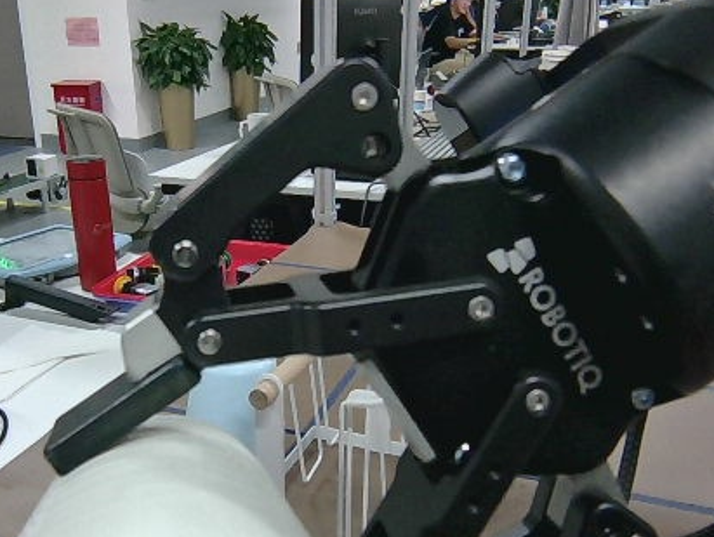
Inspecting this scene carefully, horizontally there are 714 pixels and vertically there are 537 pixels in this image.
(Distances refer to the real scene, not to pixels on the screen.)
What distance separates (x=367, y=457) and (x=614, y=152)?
534mm

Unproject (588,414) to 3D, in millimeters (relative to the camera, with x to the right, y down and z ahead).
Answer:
(53, 34, 187)

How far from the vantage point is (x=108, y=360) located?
1.08m

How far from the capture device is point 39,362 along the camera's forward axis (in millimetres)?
1069

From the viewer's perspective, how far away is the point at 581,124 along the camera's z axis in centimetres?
17.2

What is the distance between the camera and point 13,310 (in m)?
1.25

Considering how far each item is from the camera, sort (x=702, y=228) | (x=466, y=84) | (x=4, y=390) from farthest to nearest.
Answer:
(x=4, y=390) → (x=466, y=84) → (x=702, y=228)

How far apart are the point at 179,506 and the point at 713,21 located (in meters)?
0.14

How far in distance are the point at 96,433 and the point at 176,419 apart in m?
0.03

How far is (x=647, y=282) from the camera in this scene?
0.16 meters

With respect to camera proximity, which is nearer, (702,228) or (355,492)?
(702,228)

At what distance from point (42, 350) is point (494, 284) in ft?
3.45

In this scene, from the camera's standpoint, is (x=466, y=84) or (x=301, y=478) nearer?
(x=466, y=84)

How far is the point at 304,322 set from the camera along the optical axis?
6.57 inches

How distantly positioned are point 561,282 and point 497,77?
89 millimetres

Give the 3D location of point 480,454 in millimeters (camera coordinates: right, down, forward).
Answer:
(27, 41, 179)

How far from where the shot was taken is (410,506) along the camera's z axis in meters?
0.19

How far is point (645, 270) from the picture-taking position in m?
0.16

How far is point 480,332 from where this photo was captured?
0.17 m

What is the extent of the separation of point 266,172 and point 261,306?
1.10 inches

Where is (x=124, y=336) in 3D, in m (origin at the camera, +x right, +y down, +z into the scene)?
(-0.049, 0.014, 0.168)

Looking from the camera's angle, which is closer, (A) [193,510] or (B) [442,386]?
(A) [193,510]

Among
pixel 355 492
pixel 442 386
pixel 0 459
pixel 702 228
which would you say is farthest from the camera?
pixel 0 459
